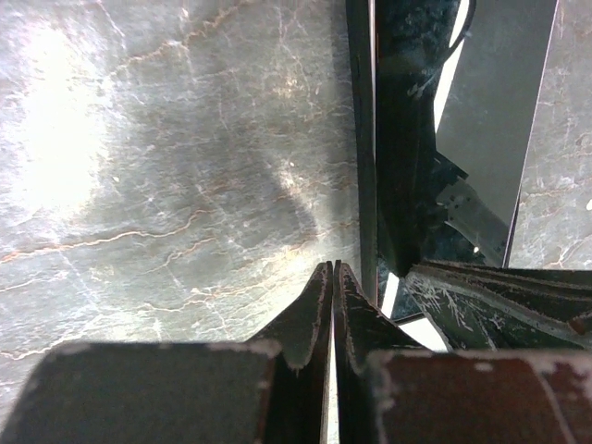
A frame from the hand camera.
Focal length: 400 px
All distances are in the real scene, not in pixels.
The Euclidean distance from the point at column 569, row 70 to the point at column 222, row 259 measures 170 mm.
Measured from the camera, the point at column 0, row 416 is 157 mm away.
The point at column 222, row 259 lies at roughly 156 mm from the camera.
Of the point at column 161, row 79 and the point at column 569, row 70, the one in front from the camera's view is the point at column 161, row 79.
The image puts the point at column 291, row 265 at a depth of 165 mm.
The Euclidean distance from the point at column 0, row 416 to the point at column 291, row 265 measures 119 mm.
The point at column 87, row 321 has a depth from the camera of 151 mm.
